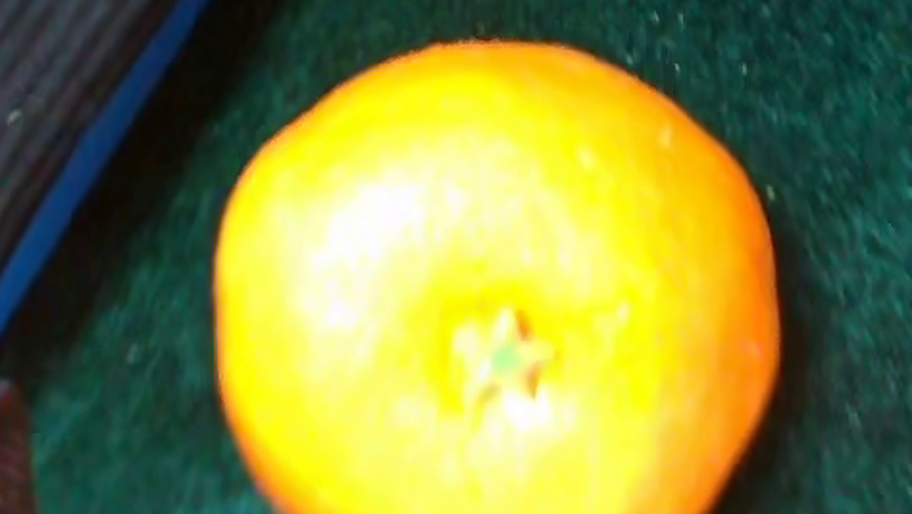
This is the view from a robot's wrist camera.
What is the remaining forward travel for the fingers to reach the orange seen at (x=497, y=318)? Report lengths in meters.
The forward offset of the orange seen at (x=497, y=318) from the gripper's fingertips along the gripper's pointing direction is 0.017 m.
